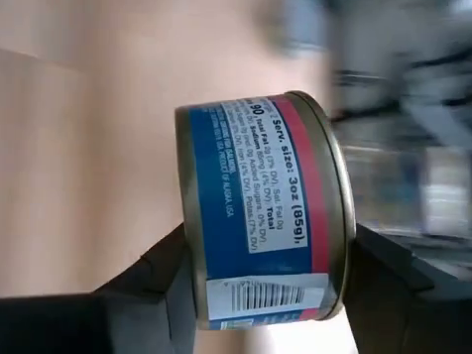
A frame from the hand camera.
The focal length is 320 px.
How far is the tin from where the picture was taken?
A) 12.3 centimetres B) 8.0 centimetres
B
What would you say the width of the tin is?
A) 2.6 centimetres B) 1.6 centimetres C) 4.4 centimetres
C
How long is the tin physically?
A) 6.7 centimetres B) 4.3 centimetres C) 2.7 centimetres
A
